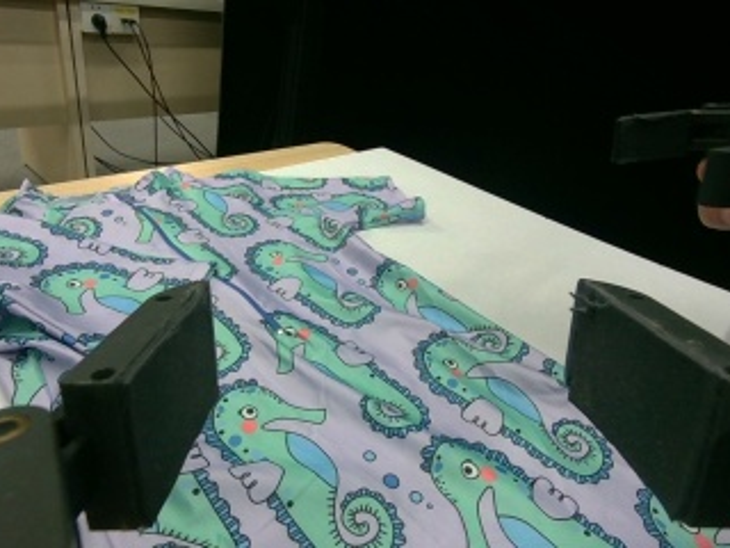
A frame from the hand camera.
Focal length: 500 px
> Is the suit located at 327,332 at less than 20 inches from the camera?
Yes
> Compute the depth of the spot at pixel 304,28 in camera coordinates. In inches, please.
Around 52 inches
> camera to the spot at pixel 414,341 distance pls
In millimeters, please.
Around 324 millimeters
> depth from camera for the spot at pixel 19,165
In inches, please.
Around 77 inches
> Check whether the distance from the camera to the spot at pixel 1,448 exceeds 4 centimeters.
Yes
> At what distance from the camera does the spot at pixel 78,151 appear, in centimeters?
Around 157 centimeters
